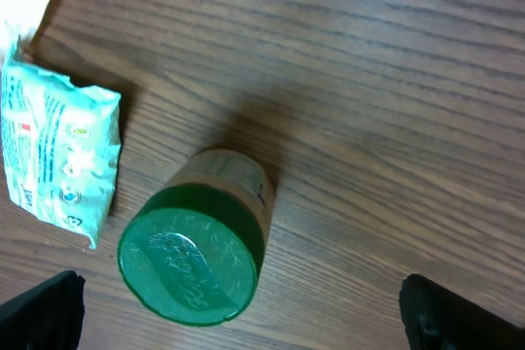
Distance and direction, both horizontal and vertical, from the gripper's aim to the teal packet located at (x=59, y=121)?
Left by 0.108 m, up by 0.024 m.
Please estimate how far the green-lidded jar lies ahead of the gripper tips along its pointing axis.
About 0.037 m.
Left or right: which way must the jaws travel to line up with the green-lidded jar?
Left.
